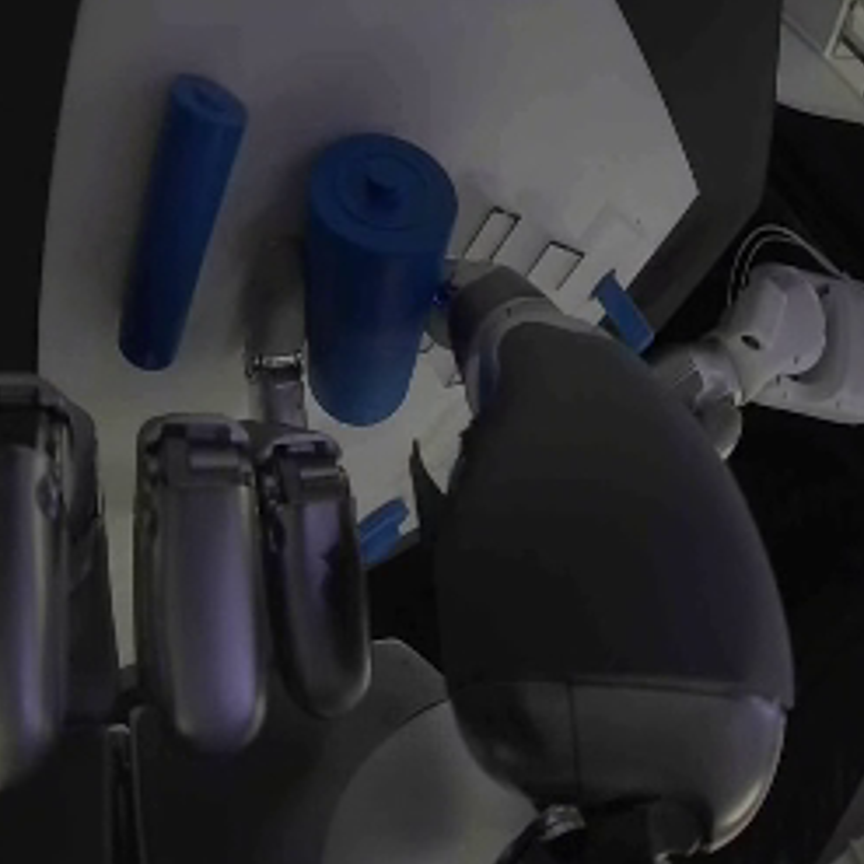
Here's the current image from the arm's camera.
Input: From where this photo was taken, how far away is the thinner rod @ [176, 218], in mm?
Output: 79 mm
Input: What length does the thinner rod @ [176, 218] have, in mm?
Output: 52 mm
